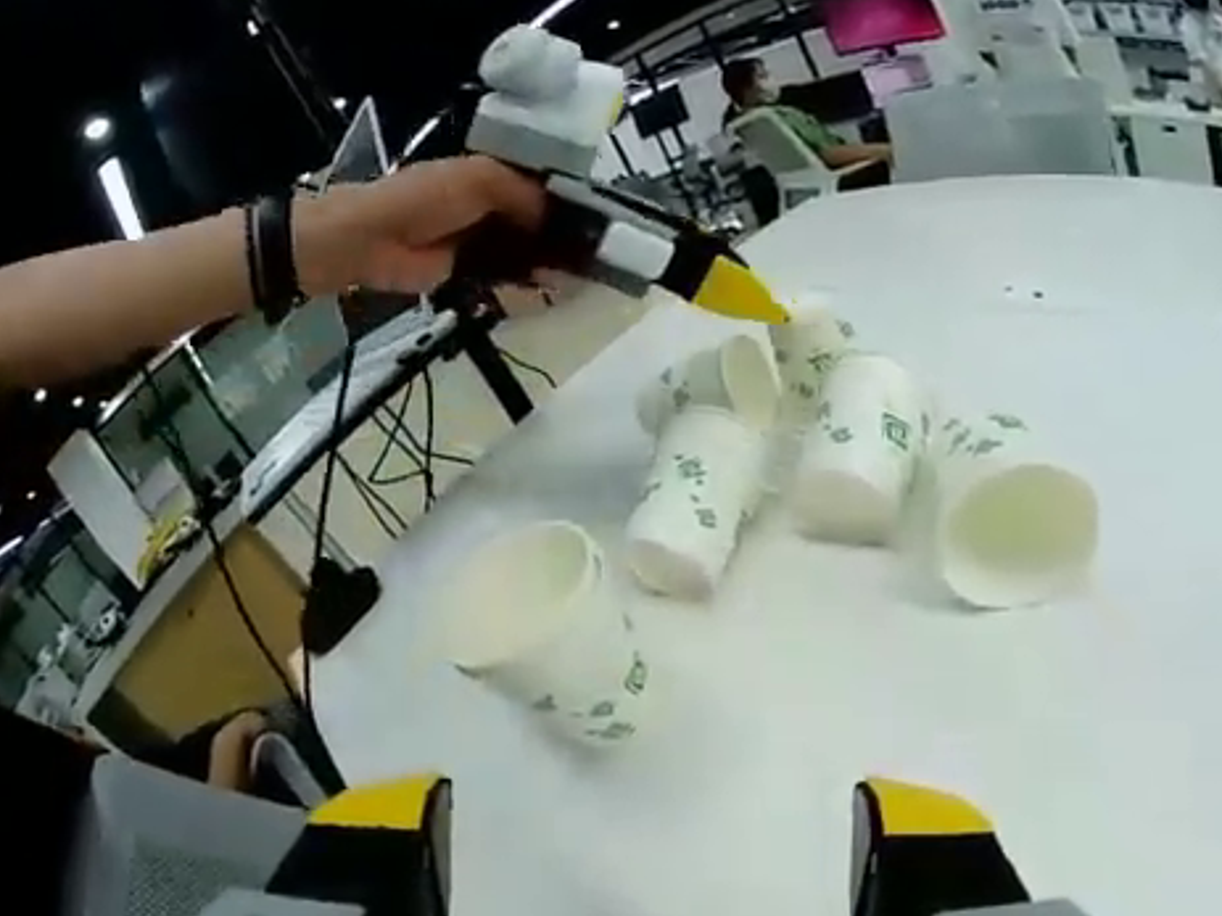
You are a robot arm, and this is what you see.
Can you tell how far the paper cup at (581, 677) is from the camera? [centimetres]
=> 19.9
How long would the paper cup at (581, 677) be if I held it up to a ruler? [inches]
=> 3.6
